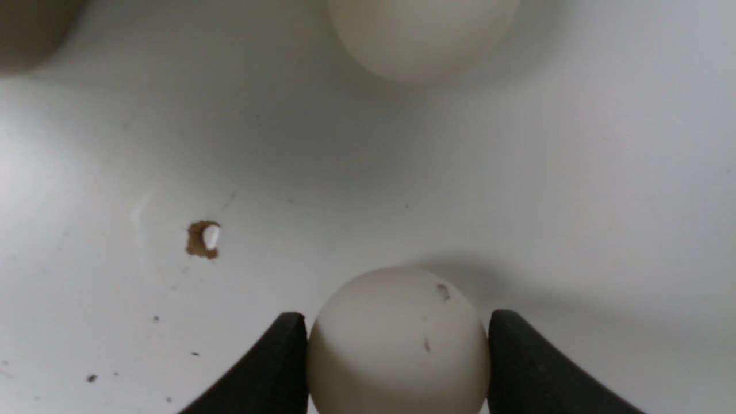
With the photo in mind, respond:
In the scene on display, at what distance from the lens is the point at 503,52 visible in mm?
133

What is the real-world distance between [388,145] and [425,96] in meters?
0.015

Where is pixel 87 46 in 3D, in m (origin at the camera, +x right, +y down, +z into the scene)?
(-0.070, -0.041, 0.126)

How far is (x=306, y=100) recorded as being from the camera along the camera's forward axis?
5.15 inches

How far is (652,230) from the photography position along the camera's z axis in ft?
0.459

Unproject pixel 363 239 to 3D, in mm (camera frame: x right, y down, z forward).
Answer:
(-4, 6, 134)

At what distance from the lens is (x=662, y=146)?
0.138m

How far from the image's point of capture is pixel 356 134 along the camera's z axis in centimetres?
13.2

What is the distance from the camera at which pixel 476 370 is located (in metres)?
0.101

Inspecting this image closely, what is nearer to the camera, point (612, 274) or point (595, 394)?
point (595, 394)

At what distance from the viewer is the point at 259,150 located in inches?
5.15

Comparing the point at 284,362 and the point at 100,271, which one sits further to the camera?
the point at 100,271

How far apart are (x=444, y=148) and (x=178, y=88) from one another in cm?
6.8

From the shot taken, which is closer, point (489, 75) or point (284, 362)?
point (284, 362)

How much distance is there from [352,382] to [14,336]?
0.092 meters

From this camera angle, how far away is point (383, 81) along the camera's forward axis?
132 mm

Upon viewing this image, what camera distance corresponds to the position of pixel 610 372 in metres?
0.142

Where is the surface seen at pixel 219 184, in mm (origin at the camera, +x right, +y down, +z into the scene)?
(-40, -8, 131)

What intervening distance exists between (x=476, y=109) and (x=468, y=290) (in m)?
0.047

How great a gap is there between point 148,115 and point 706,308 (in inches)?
6.10
